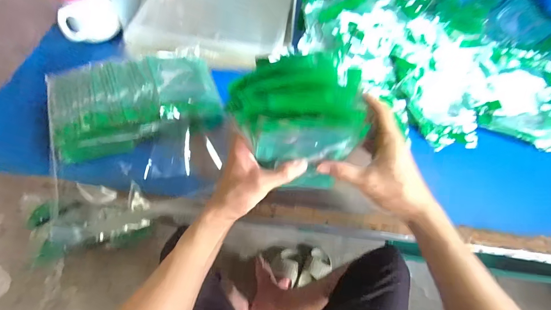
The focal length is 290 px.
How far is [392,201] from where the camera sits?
1.079 feet

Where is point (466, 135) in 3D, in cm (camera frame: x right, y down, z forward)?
(36.7, -3.8, 55.0)

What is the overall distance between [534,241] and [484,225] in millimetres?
285

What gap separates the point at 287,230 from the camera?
3.745 feet

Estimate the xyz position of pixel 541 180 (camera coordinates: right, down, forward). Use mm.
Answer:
(561, 53, 604)

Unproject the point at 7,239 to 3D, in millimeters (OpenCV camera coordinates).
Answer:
(-1071, 336, 1146)

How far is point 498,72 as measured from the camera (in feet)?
1.894

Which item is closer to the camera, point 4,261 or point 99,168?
point 99,168

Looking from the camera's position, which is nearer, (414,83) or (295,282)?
(414,83)

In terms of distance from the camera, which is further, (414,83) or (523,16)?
(523,16)

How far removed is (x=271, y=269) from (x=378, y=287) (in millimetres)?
508

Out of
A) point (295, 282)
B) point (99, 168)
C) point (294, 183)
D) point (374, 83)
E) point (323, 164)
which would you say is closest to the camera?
point (323, 164)

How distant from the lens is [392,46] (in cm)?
57.3

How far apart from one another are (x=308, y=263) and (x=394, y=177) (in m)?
0.836

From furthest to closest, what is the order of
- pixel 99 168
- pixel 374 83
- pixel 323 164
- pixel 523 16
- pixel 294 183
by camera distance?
1. pixel 523 16
2. pixel 374 83
3. pixel 99 168
4. pixel 294 183
5. pixel 323 164

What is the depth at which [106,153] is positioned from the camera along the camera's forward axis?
17.97 inches

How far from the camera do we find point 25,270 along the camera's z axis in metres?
1.058

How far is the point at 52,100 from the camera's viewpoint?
0.464 metres

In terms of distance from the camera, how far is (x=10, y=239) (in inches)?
45.30

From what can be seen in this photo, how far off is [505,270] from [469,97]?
87.4 centimetres

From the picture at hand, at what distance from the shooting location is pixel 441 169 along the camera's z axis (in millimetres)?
666

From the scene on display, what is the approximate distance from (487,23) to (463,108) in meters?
0.221

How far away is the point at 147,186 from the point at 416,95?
52.2 centimetres
